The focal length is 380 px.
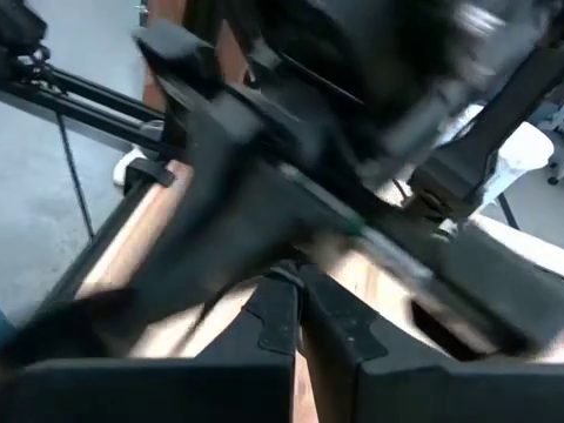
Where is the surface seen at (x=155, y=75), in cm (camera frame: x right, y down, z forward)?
(-5.5, -5.9, 16.2)

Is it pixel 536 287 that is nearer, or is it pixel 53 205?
pixel 536 287

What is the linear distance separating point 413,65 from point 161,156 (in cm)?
45.4

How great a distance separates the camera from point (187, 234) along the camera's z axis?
12.5 cm

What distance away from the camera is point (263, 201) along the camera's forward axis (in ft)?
0.396

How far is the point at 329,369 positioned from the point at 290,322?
1.4cm

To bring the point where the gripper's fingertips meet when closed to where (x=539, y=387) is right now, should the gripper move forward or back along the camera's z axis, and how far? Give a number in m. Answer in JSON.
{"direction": "back", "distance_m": 0.073}

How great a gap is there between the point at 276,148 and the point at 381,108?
3.5 centimetres

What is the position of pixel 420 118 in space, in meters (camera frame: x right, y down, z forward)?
(0.045, -0.030, 0.126)

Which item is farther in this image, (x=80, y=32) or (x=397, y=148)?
(x=80, y=32)

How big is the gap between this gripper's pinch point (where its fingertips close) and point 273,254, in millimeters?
14

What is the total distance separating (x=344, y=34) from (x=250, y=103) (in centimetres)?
4.4

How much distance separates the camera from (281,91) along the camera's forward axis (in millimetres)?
134

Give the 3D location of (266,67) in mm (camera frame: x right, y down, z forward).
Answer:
(-6, -51, 136)

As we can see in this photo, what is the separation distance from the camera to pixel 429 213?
52.2 centimetres

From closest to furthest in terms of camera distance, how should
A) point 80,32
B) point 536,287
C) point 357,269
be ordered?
point 536,287 → point 357,269 → point 80,32

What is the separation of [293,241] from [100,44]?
7.930 feet

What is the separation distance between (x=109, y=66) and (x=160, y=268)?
2.195 meters

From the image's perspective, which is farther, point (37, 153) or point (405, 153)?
point (37, 153)

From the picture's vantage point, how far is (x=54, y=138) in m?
1.486

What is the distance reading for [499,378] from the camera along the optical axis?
0.120 ft

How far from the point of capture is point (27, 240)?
1.150 meters

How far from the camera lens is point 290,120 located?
5.01 inches

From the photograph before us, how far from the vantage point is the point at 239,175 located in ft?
0.414

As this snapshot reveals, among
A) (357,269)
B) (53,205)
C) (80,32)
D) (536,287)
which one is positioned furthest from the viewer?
(80,32)

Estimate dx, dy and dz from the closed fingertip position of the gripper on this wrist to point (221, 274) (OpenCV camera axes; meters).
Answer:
(-0.024, 0.001, 0.011)

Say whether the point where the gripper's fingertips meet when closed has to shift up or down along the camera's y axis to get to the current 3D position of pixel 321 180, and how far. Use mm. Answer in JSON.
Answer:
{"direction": "up", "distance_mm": 29}
